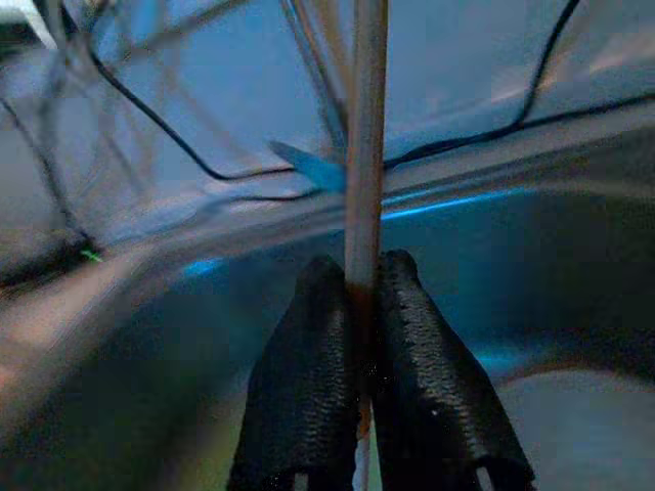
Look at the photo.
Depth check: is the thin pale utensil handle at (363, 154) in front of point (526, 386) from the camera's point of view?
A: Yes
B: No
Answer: A
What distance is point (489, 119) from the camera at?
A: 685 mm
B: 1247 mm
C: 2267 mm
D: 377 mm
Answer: D
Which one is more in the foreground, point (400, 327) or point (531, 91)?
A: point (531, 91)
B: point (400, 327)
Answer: B
